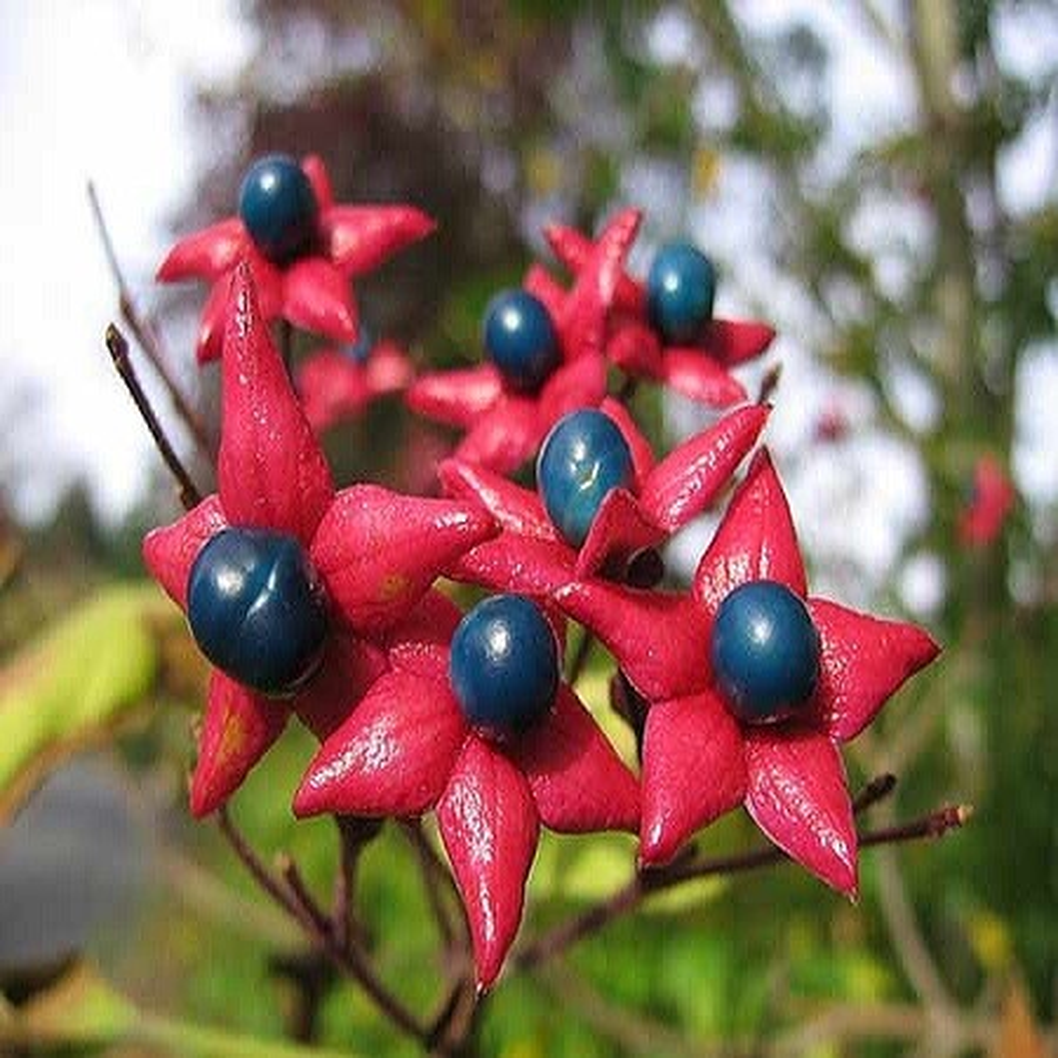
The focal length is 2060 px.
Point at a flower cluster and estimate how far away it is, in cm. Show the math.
Pixel: (532, 560)
Endpoints: (165, 278), (849, 849)
Size in pixels = sqrt((849 - 165)^2 + (849 - 278)^2) = 891 px
Real size ≈ 4.0 cm
Distance = focal length * real size / size in pixels = 2060 * 4.0 / 891 = 9.2 cm
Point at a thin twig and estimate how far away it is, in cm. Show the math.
Pixel: (708, 868)
Endpoints: (516, 953), (967, 807)
Size in pixels = sqrt((967 - 516)^2 + (953 - 807)^2) = 474 px
Real size ≈ 2.5 cm
Distance = focal length * real size / size in pixels = 2060 * 2.5 / 474 = 10.9 cm
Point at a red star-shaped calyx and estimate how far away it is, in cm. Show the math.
Pixel: (327, 534)
Endpoints: (243, 266), (323, 737)
Size in pixels = sqrt((323 - 243)^2 + (737 - 266)^2) = 478 px
Real size ≈ 2.1 cm
Distance = focal length * real size / size in pixels = 2060 * 2.1 / 478 = 9.1 cm
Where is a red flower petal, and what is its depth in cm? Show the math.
Pixel: (266, 433)
Endpoints: (238, 269), (285, 532)
Size in pixels = sqrt((285 - 238)^2 + (532 - 269)^2) = 267 px
Real size ≈ 1.2 cm
Distance = focal length * real size / size in pixels = 2060 * 1.2 / 267 = 9.3 cm
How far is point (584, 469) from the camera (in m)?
0.095
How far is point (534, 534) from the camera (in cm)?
9.8
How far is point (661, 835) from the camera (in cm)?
8.7
